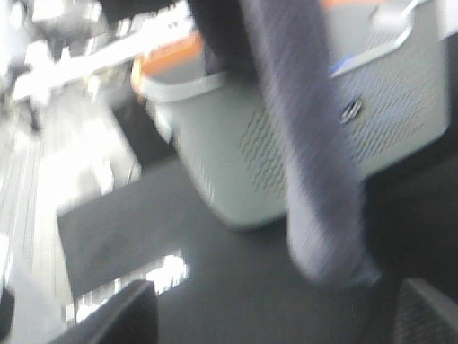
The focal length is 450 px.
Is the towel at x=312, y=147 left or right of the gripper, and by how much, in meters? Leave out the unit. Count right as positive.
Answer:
0.018
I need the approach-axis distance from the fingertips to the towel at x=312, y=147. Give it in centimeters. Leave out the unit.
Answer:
9.5
